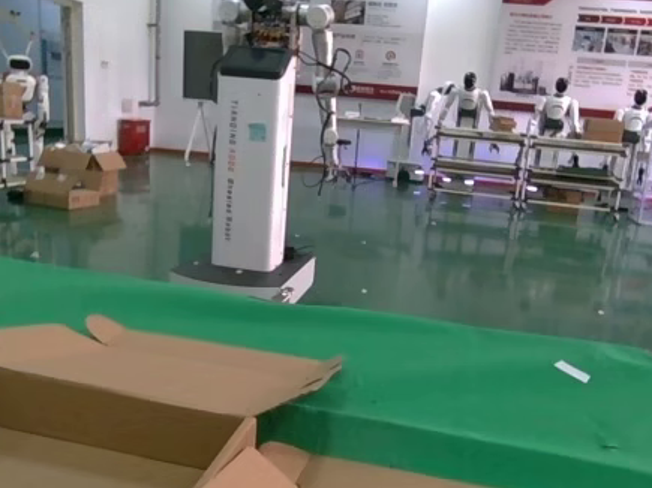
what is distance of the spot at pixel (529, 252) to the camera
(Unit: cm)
I'd say 434.0 centimetres.

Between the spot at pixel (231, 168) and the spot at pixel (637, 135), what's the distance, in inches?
It comes to 177.8 inches.

